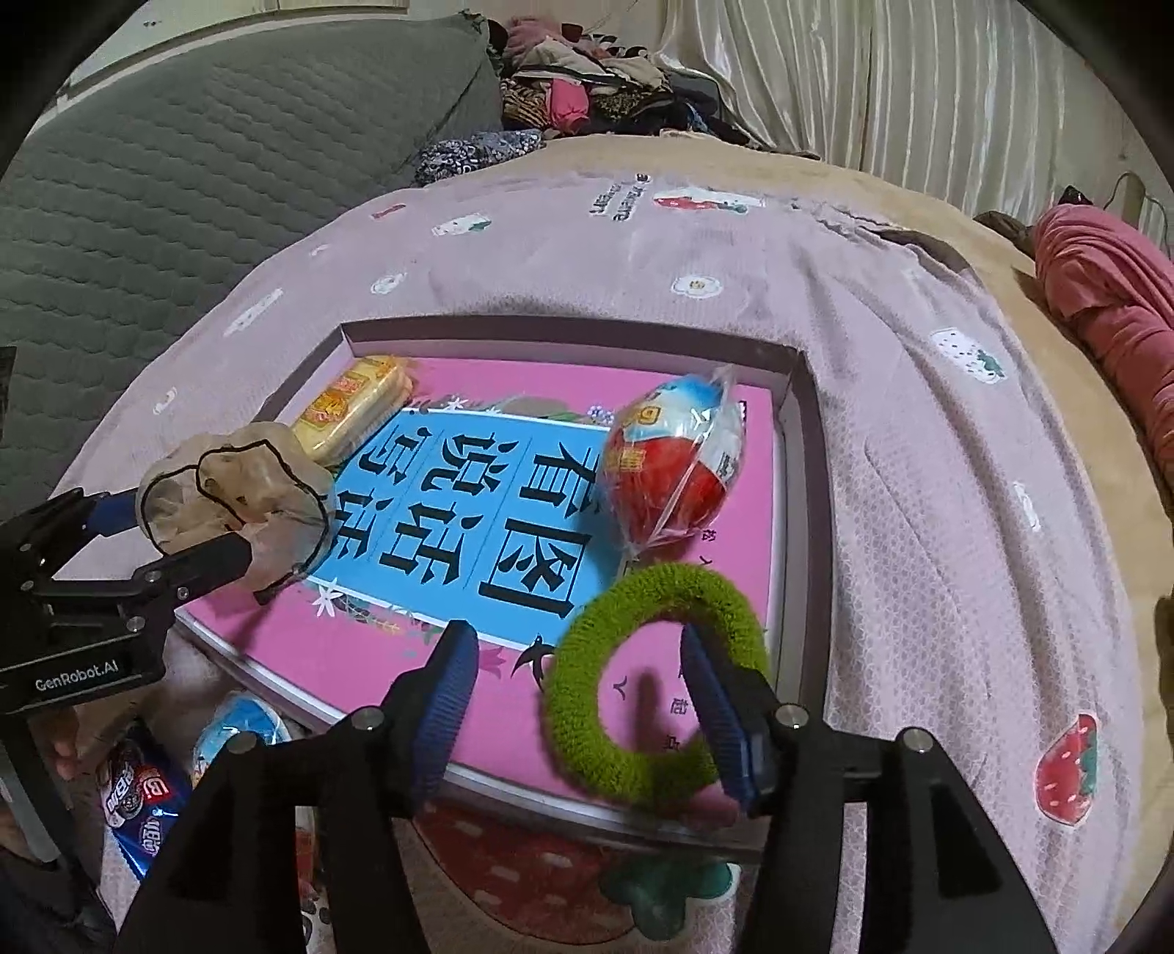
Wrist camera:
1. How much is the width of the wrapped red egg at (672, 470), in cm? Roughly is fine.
5cm
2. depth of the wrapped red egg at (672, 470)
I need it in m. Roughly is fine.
0.14m
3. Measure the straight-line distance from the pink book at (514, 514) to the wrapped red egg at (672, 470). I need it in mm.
79mm
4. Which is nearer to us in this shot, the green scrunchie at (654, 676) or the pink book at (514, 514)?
the green scrunchie
